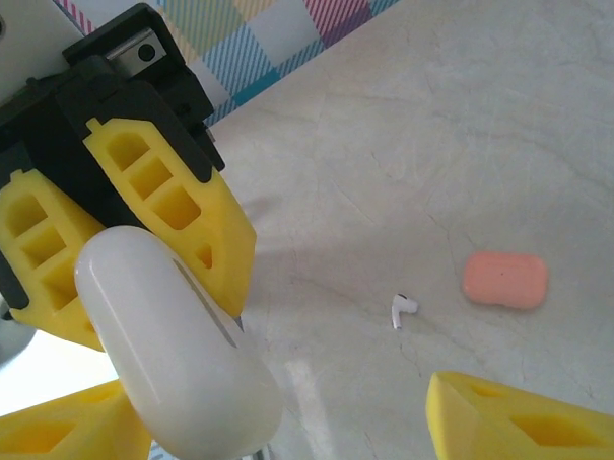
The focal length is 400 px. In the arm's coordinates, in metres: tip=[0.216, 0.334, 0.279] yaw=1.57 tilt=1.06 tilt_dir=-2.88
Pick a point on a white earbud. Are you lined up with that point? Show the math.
White earbud: at (403, 308)
Where the gripper would land if lowered vertically: (290, 394)
Gap right in the image ~ -0.007 m (as if seen from straight overhead; perspective puts the point's pixel right of the landing spot)
Gap up in the image ~ 0.120 m
Image right, in the arm's axes = (cos(yaw), sin(yaw)) = (cos(1.57), sin(1.57)) = (0.001, 1.000)
Image up, in the arm's axes = (-sin(yaw), cos(yaw)) = (-1.000, 0.001)
Move = gap right * image right + gap up * image up = -0.007 * (0.001, 1.000) + 0.120 * (-1.000, 0.001) = (-0.120, -0.007) m
Target = tip + move = (0.216, 0.334) + (-0.120, -0.007) = (0.096, 0.327) m
Distance to move = sqrt((-0.120)**2 + (-0.007)**2) = 0.120 m
Lined up (within 0.02 m)? 0.120 >= 0.02, so no
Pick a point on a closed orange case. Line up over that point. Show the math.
Closed orange case: at (505, 279)
Where the gripper would land if lowered vertically: (290, 394)
Gap right in the image ~ 0.079 m
Gap up in the image ~ 0.122 m
Image right, in the arm's axes = (cos(yaw), sin(yaw)) = (cos(1.57), sin(1.57)) = (0.001, 1.000)
Image up, in the arm's axes = (-sin(yaw), cos(yaw)) = (-1.000, 0.001)
Move = gap right * image right + gap up * image up = 0.079 * (0.001, 1.000) + 0.122 * (-1.000, 0.001) = (-0.122, 0.079) m
Target = tip + move = (0.216, 0.334) + (-0.122, 0.079) = (0.094, 0.413) m
Distance to move = sqrt((-0.122)**2 + 0.079**2) = 0.145 m
Lined up to begin with (within 0.02 m)? 0.145 >= 0.02, so no
